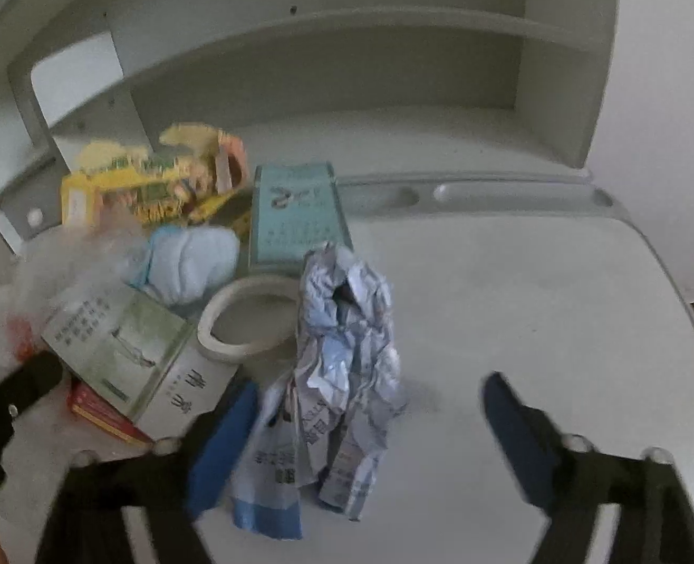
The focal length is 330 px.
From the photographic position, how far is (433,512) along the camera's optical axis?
9.8 centimetres

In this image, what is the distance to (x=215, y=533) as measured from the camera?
95 millimetres

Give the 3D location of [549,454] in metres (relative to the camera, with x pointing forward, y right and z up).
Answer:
(0.060, 0.050, -0.043)

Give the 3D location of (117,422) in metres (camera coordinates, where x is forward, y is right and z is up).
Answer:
(0.112, -0.110, -0.064)

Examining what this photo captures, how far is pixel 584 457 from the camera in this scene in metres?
0.054

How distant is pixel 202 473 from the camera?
6.5 cm

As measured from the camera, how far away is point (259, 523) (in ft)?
0.292

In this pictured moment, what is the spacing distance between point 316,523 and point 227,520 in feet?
0.124

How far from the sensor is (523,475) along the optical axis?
0.222 ft

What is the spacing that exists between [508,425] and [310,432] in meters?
0.067

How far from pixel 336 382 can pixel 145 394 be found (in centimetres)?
9.3

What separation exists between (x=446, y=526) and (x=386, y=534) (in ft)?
0.078

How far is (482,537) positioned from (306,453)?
0.077m

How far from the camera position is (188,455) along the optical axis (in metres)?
0.066

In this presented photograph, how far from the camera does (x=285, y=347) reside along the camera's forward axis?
136 millimetres

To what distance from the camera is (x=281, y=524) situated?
8.6cm

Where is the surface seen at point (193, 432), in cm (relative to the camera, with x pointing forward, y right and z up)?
(7.5, -4.4, -4.1)
